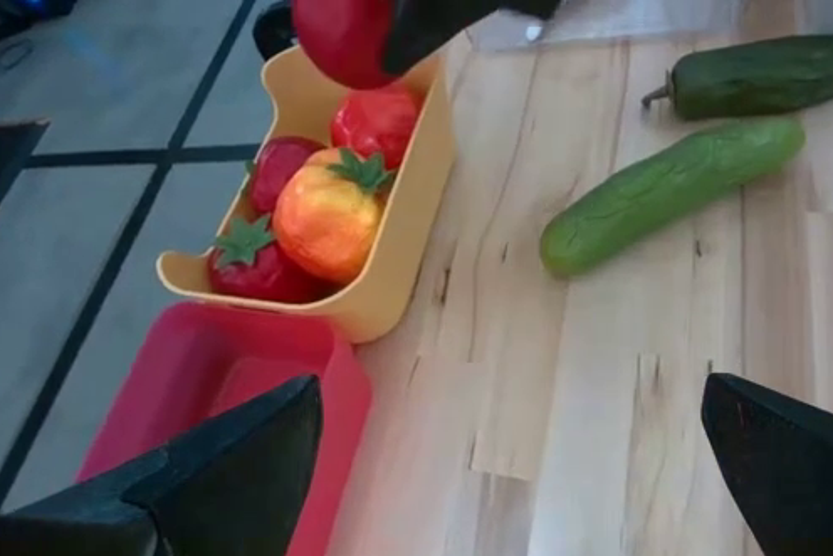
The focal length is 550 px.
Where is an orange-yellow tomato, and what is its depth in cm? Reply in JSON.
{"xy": [326, 220], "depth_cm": 29.5}
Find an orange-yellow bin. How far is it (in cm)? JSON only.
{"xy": [363, 309], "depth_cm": 30.3}
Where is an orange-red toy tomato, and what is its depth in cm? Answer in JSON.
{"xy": [375, 120], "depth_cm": 35.5}
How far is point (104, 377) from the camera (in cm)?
152.6
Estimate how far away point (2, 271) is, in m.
1.868
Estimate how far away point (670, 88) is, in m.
0.359
